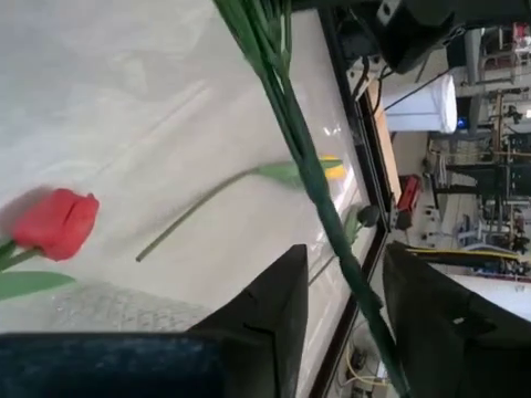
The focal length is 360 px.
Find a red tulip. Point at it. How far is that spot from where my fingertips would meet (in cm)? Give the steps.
Where the fingertips would meet: at (346, 261), depth ≈ 10.9 cm
Red tulip: at (53, 228), depth ≈ 19.5 cm
Ahead = object depth − fingertip depth = 19.5 − 10.9 = 8.6 cm
Right of the fingertips ≈ -15.3 cm
Down from the fingertips ≈ -0.3 cm
Total distance = √(ahead² + right² + down²) = √(8.6² + (-15.3)² + (-0.3)²) = 17.6 cm
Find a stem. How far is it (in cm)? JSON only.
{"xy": [242, 175], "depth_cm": 37.3}
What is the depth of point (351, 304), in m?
0.610
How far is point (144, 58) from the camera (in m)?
0.270
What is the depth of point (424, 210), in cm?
421.0
